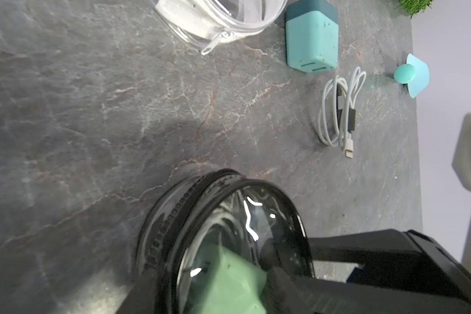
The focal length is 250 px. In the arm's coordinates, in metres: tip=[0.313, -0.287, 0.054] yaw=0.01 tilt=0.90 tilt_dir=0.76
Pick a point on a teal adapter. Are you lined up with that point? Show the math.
Teal adapter: pixel (312, 37)
Going straight down, the gripper lands at: (158, 258)
Offset right in the picture ≈ 0.107 m
Offset up in the picture ≈ 0.129 m
Picture right, in the arm's axes = (cos(yaw), sin(yaw)) = (cos(0.01), sin(0.01)) = (1.000, 0.010)
Picture up, in the arm's axes = (-sin(yaw), cos(yaw)) = (-0.010, 1.000)
Move = offset right × picture right + offset up × picture up = 0.107 × (1.000, 0.010) + 0.129 × (-0.010, 1.000) = (0.106, 0.130) m
Goal = tip + move = (0.313, -0.287) + (0.106, 0.130) = (0.419, -0.157) m
Length of the move = √(0.106² + 0.130²) = 0.168 m
Lined up (within 0.02 m)? 0.168 ≥ 0.02, so no
